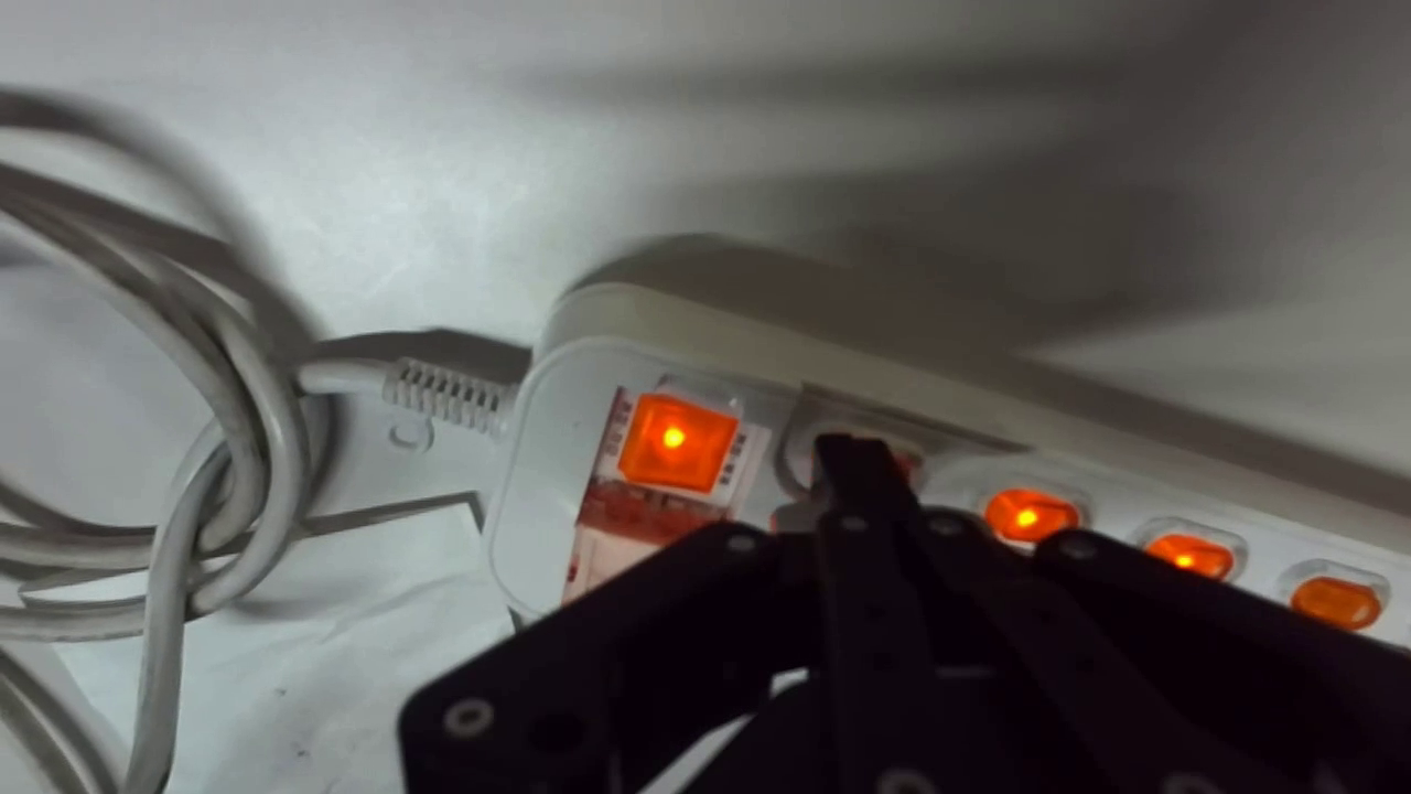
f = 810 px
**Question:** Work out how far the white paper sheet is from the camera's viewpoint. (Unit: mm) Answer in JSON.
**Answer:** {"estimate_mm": 235}

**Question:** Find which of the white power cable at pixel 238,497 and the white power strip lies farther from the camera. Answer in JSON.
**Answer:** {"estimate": "white power cable"}

